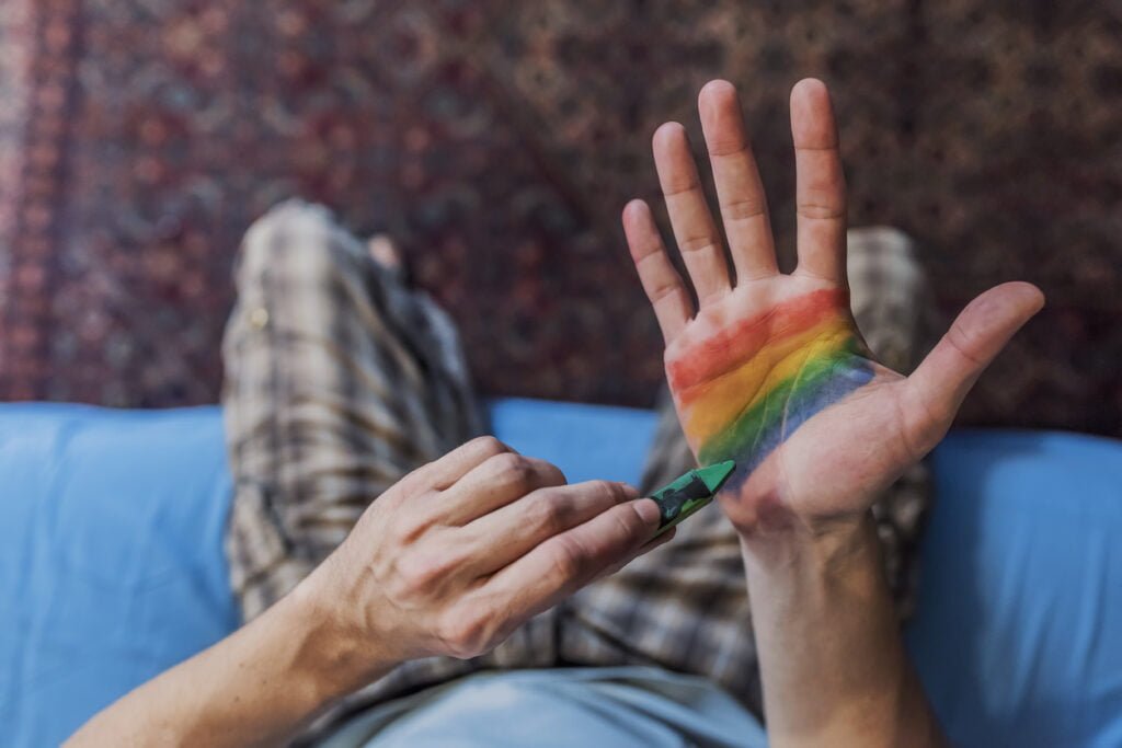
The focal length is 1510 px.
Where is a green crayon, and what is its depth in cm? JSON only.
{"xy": [690, 493], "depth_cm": 63.4}
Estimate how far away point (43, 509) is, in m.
0.919
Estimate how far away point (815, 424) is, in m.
0.660
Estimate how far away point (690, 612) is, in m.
0.796
